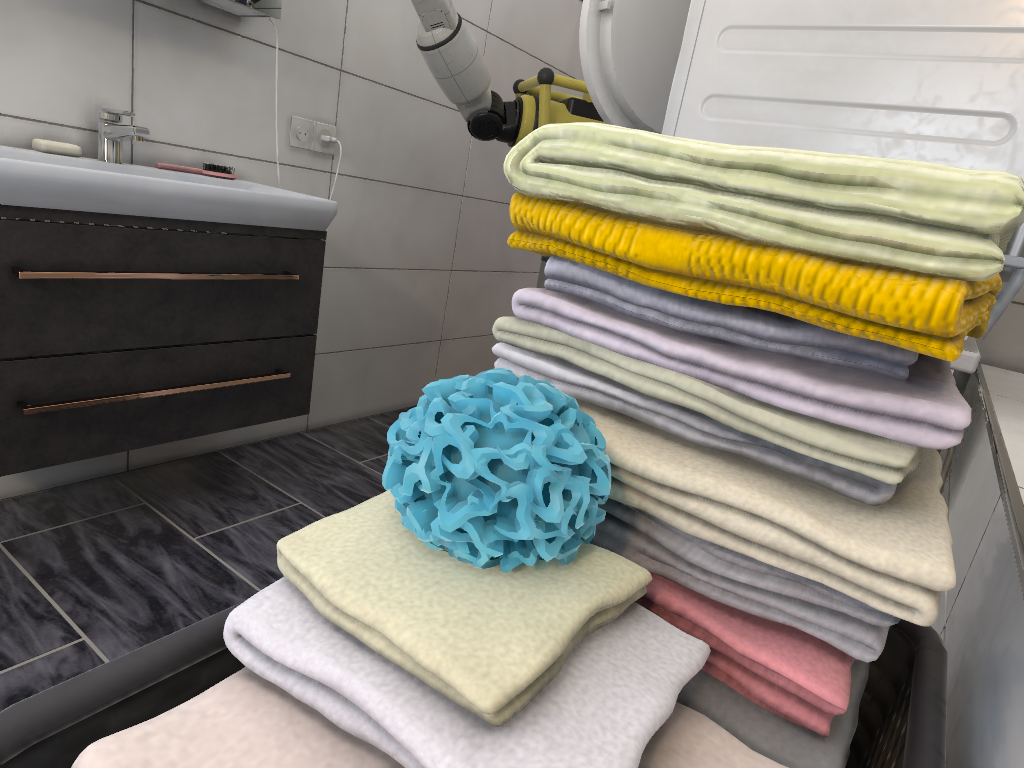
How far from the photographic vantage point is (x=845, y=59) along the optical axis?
3.054 ft

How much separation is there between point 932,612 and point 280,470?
1.855 metres

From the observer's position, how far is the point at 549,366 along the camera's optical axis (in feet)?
1.550

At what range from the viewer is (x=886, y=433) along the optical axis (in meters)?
0.373

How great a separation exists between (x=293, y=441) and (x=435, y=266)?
886mm

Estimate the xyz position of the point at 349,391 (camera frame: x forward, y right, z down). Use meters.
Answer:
(2.370, -0.604, 0.028)

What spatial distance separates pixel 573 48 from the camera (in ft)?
9.387

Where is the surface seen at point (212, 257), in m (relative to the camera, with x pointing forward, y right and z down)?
(1.377, -0.647, -0.273)

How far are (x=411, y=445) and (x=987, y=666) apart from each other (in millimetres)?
400

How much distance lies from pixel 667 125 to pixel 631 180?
0.765 metres

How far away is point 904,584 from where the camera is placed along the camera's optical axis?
0.338 metres

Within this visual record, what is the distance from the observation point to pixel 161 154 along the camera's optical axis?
5.229 feet

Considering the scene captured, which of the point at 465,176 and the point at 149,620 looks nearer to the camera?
the point at 149,620

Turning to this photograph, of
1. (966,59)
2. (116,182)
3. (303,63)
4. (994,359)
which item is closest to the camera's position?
(966,59)

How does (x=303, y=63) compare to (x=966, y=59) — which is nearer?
(x=966, y=59)

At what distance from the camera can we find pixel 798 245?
0.377 meters

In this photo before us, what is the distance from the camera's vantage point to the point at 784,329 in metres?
0.416

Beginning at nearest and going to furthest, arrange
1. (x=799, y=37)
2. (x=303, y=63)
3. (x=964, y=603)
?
1. (x=964, y=603)
2. (x=799, y=37)
3. (x=303, y=63)

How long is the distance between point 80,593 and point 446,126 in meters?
1.860

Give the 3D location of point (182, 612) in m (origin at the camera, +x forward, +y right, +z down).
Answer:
(1.280, -0.661, 0.459)

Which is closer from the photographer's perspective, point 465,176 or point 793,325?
point 793,325

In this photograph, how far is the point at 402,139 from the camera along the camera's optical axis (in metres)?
2.213

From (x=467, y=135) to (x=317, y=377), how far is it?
43.17 inches
